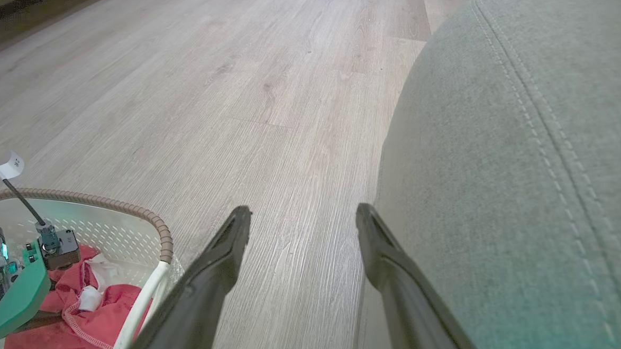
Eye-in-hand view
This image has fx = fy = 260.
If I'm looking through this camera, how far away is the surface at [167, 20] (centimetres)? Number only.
102.8
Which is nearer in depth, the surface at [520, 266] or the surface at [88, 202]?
surface at [520, 266]
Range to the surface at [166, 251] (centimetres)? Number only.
27.0
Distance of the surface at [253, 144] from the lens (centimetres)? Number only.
58.9
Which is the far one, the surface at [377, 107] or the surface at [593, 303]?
surface at [377, 107]
